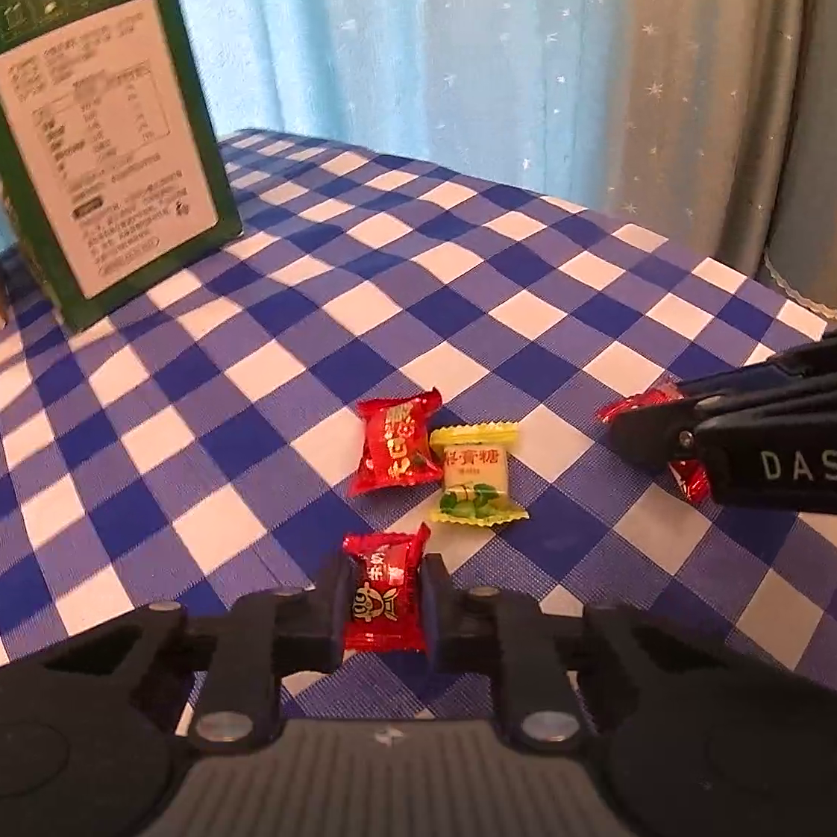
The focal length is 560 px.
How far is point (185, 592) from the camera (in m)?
0.173
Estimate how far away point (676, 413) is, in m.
0.152
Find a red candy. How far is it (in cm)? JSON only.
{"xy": [384, 618], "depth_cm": 14.5}
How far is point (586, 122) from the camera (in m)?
0.777
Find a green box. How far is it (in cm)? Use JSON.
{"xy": [77, 69], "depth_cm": 20.2}
